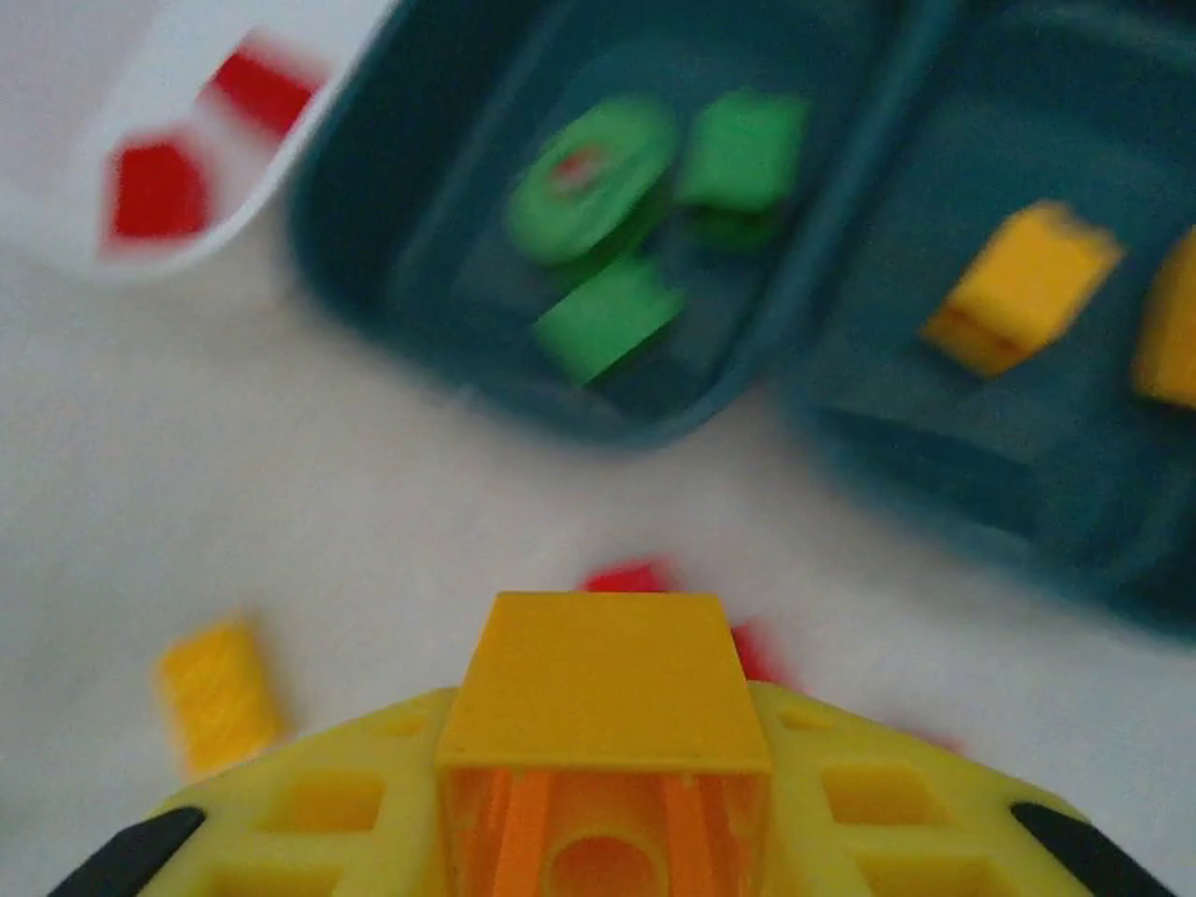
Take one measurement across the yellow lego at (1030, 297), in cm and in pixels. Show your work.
Physical size: about 3.5 cm
Edge pixels: (978, 257), (1067, 326)
Size in the image = sqrt((1067 - 978)^2 + (326 - 257)^2) = 113 px
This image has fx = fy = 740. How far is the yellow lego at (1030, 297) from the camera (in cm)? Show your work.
Distance from the camera = focal length * physical size / size in the image = 740 * 3.5 / 113 = 22.9 cm
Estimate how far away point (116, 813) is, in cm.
26.8
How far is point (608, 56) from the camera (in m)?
0.31
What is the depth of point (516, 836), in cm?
6.8
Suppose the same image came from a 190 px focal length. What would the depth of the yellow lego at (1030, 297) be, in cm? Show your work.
Distance from the camera = focal length * physical size / size in the image = 190 * 3.5 / 113 = 5.9 cm
